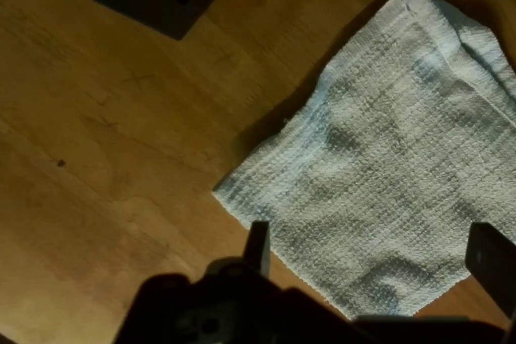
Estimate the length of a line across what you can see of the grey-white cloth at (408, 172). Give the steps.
Physical size ≈ 21.7 cm
Opposite edges: (303, 279), (511, 70)
Apparent size = √((511 - 303)² + (279 - 70)²) = 295 px
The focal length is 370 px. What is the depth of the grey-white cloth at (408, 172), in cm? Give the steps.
Distance = focal length · physical size / apparent size = 370 · 21.7 / 295 = 27.2 cm
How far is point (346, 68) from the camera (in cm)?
25.2
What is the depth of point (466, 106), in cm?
26.5
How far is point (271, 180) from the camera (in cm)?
26.1
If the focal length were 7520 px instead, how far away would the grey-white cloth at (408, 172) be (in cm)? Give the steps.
Distance = focal length · physical size / apparent size = 7520 · 21.7 / 295 = 553.2 cm
